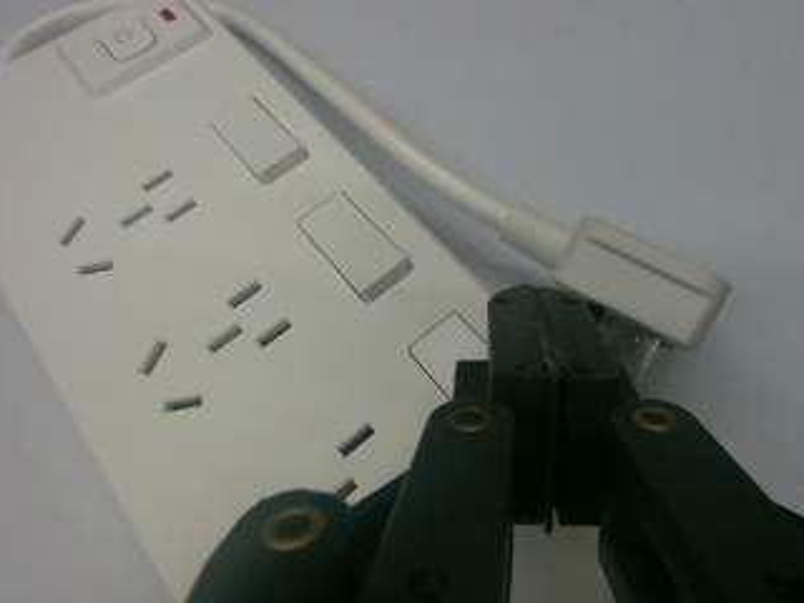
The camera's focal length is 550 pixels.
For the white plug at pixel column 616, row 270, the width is 16 mm.
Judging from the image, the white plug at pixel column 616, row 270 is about 52 mm long.
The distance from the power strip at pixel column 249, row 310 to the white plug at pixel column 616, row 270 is 84 mm.
